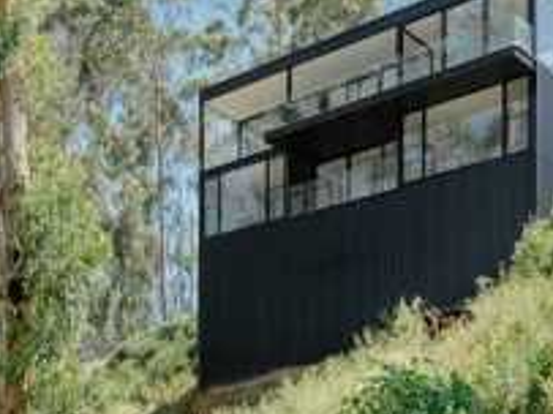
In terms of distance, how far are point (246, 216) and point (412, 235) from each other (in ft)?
12.6

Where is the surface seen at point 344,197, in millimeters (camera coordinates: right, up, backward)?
(1229, 183, -17031)

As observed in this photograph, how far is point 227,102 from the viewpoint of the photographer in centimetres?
2055

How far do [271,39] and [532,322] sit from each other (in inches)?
962

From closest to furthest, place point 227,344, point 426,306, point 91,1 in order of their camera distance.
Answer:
point 426,306 → point 227,344 → point 91,1

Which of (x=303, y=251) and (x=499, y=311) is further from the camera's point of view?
(x=303, y=251)

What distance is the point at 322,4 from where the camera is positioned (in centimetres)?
2951

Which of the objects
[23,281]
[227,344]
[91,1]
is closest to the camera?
[23,281]

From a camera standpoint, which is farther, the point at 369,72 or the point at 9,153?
the point at 369,72

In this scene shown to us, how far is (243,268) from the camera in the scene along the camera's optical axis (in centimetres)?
1803

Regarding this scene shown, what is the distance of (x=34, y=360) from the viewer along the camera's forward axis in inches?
345

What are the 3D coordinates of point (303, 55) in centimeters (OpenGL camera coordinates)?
(53, 313, -1881)

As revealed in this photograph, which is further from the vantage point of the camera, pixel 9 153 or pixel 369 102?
pixel 369 102

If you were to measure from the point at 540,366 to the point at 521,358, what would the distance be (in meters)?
0.37

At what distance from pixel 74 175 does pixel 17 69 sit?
126 centimetres

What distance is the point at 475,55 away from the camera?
16.1 m

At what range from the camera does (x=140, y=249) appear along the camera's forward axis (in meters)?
33.8

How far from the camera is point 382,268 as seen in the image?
16060 millimetres

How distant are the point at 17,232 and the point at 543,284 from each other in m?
5.75

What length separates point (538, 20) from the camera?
16.1m

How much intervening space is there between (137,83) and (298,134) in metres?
14.1

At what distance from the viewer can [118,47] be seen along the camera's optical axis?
30.2 m

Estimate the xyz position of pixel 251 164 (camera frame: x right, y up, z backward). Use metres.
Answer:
(-0.53, 0.87, -18.71)
